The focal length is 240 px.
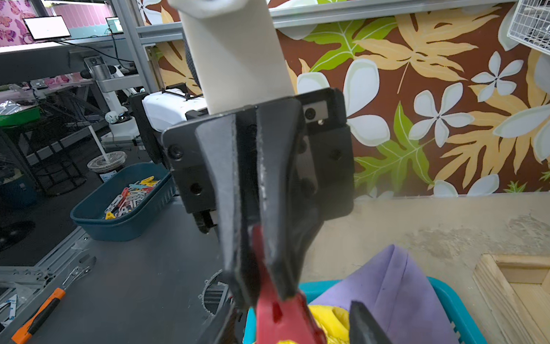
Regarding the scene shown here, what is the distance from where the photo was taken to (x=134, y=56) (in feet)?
1.796

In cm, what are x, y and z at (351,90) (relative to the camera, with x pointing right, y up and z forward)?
(17.8, 17.4, 55.5)

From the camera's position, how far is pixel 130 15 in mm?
515

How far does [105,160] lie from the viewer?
76.0 centimetres

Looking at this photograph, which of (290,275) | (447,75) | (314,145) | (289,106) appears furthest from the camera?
(447,75)

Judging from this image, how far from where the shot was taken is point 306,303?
0.082 metres

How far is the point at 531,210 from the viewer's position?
507 millimetres

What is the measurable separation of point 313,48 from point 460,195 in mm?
544

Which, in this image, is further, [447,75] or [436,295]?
[447,75]

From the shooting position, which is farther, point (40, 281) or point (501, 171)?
point (501, 171)

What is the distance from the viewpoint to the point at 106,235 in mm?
610

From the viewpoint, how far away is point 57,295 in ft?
1.658

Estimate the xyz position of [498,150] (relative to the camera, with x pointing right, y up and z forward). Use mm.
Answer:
(559, 49, 575)

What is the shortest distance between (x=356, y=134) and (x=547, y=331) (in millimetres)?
453

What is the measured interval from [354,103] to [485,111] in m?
0.301

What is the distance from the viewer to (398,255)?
0.296 meters

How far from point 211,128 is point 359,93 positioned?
1.700 ft

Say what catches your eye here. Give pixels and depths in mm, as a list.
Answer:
- red clothespin (283, 326): 79 mm
- lilac shorts (397, 300): 271 mm
